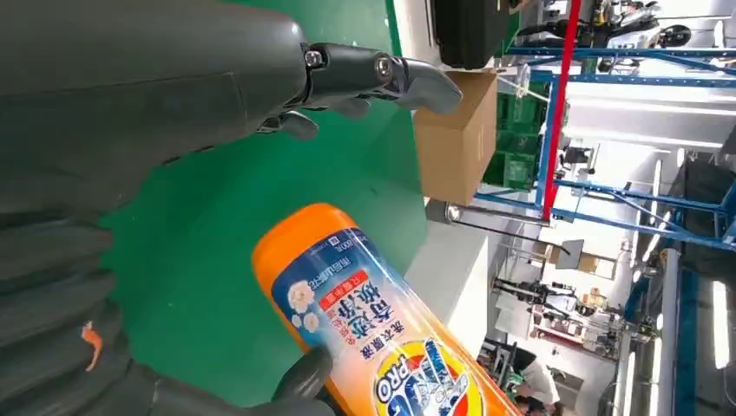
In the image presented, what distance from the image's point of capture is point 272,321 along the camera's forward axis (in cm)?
49.9

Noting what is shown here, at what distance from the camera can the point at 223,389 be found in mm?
440
